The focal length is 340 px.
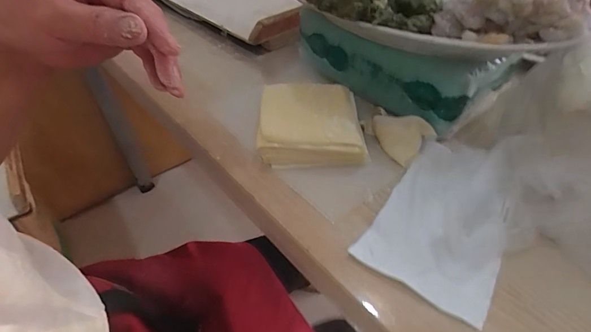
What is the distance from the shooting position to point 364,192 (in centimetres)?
29.4

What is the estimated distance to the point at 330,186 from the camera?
11.79 inches

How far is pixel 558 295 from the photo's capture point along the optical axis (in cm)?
22.7

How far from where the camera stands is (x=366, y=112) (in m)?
0.366

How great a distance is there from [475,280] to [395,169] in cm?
11.3

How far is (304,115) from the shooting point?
0.330 metres

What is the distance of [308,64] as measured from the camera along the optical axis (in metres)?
0.433

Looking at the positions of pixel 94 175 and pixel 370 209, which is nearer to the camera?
pixel 370 209

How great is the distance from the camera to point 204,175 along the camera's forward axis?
123.2cm

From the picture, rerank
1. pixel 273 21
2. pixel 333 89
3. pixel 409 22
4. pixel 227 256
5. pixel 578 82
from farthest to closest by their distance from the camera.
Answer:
pixel 227 256, pixel 273 21, pixel 333 89, pixel 409 22, pixel 578 82

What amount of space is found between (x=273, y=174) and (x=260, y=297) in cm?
23.4

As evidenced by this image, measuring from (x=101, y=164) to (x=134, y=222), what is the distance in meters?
0.241

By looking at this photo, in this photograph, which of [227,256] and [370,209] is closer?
[370,209]

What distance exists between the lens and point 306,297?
0.535 m

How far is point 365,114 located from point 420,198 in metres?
0.121

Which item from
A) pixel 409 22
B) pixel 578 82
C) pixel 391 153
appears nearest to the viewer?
pixel 578 82

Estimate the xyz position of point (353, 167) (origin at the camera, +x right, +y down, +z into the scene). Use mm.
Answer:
(55, 2, 316)

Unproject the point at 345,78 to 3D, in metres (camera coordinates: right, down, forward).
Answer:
(0.059, -0.104, 0.397)

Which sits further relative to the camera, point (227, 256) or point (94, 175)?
point (94, 175)

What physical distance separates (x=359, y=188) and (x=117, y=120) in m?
0.956

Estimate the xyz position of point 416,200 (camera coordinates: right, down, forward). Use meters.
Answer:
(0.102, 0.029, 0.283)

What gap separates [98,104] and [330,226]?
38.19 inches

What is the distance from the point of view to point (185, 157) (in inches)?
47.95
